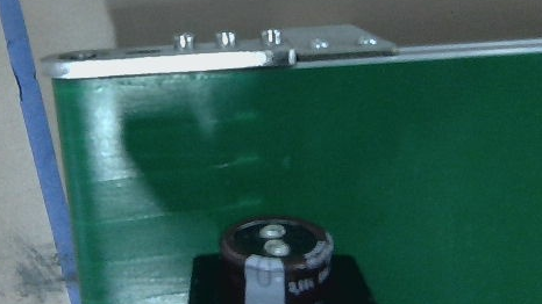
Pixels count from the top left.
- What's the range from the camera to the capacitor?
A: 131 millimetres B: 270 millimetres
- A
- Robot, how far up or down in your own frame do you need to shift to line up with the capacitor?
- Up: 19 millimetres
